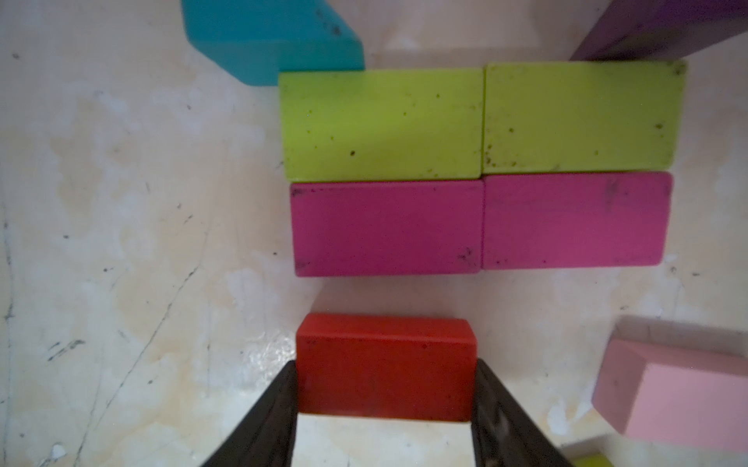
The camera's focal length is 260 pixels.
**Sweeping your gaze from the left side of the picture, which of the pink brick near <671, 394> or the skewed magenta brick near <383, 227> would you notice earlier?**
the skewed magenta brick

**Which of the pink brick near <671, 394> or the skewed magenta brick near <383, 227> leaves more empty space between itself and the top of the image?**
the pink brick

**If this image loads line by line from the top down, which of the skewed magenta brick near <383, 227> or the pink brick near <671, 394> appears on screen first?**
the skewed magenta brick

**Reading this photo right to left, which comes first, the pink brick near <671, 394> or the skewed magenta brick near <383, 227>?**
the pink brick

